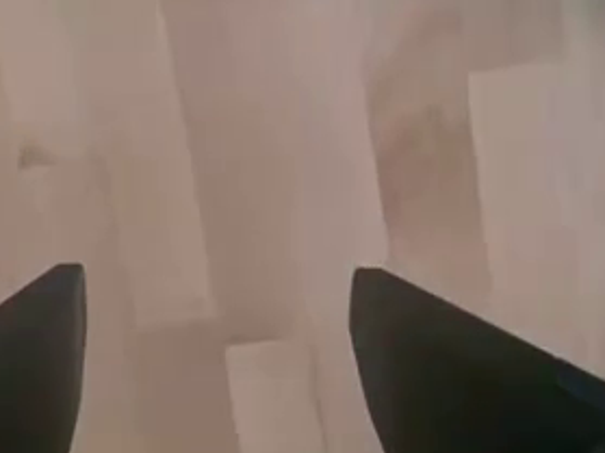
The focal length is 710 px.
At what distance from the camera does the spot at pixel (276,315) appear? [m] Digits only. 0.386
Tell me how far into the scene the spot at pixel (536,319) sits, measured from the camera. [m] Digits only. 0.389
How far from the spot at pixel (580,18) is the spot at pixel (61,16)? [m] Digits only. 0.254
